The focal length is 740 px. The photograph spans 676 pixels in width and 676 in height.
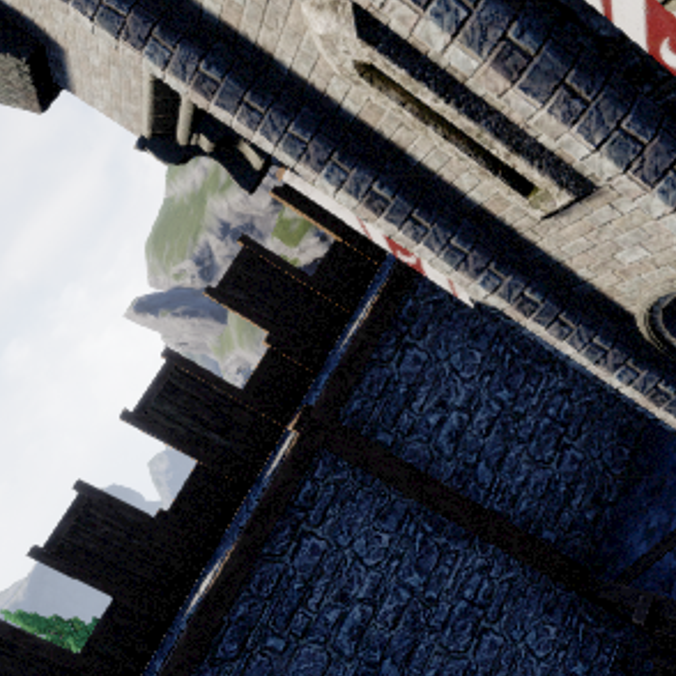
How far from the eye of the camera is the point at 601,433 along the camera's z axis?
1130 centimetres

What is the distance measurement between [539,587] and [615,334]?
15.4ft

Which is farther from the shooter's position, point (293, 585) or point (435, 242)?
point (293, 585)

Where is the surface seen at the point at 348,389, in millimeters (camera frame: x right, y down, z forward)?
(220, 720, 10286)

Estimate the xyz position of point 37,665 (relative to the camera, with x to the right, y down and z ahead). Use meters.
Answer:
(-3.68, 4.15, 9.94)

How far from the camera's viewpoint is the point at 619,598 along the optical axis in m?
9.78

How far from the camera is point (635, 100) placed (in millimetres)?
4745

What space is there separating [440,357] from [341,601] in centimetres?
366

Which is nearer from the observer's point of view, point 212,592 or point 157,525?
point 212,592

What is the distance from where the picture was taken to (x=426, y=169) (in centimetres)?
734

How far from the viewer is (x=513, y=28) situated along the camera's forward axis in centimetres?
459

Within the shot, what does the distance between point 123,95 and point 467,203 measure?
4034 mm

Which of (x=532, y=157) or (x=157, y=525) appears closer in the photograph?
(x=532, y=157)

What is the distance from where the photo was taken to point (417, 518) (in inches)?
408

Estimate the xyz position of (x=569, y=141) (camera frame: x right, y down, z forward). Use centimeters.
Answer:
(163, -137, 494)

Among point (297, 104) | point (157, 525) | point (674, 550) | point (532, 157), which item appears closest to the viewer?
point (532, 157)

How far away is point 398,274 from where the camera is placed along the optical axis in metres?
10.7

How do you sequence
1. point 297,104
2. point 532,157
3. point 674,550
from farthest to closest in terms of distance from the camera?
point 674,550 > point 297,104 > point 532,157

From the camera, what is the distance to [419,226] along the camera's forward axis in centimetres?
755

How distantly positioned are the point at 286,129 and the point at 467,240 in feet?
6.95

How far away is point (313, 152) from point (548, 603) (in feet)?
24.5

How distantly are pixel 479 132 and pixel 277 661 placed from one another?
7147mm

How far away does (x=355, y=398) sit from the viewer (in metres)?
10.4
